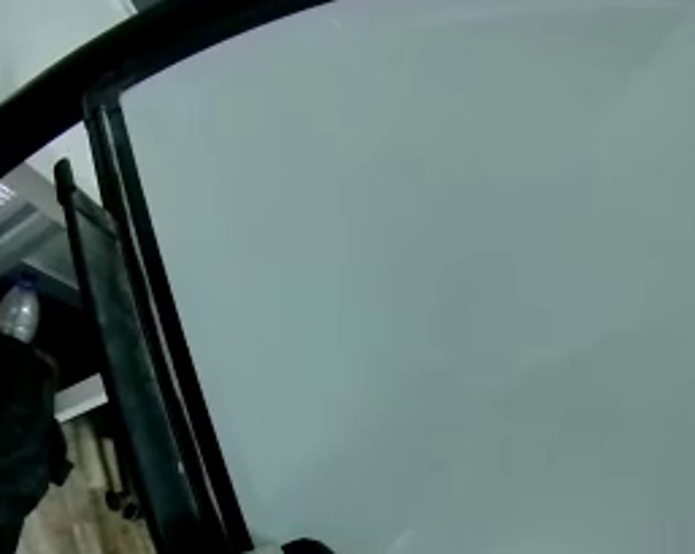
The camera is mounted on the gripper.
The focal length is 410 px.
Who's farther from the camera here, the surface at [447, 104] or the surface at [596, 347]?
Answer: The surface at [447, 104].
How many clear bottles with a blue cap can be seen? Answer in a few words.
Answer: Just one bottle
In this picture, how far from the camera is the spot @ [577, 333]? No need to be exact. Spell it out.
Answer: One hundred thirty-two millimetres.
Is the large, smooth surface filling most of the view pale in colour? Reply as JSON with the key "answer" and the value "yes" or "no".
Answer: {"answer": "yes"}
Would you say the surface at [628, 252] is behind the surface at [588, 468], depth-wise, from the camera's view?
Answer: Yes.
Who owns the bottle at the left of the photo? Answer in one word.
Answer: Unknown
